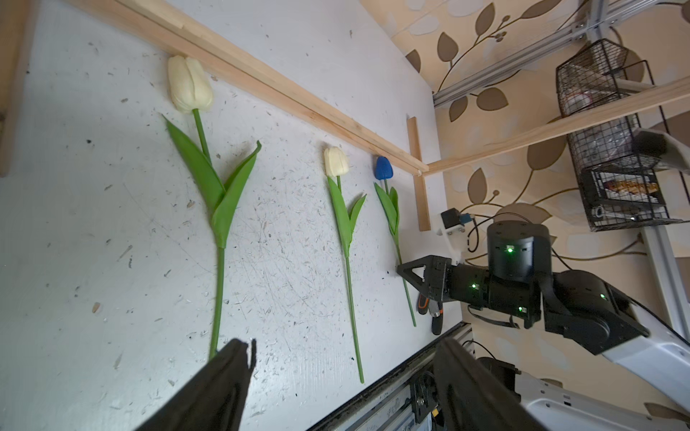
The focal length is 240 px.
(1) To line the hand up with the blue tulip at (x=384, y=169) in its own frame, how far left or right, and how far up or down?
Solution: right: 7.6 centimeters, then down: 4.6 centimeters
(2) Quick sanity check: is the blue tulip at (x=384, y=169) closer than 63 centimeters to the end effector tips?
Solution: yes
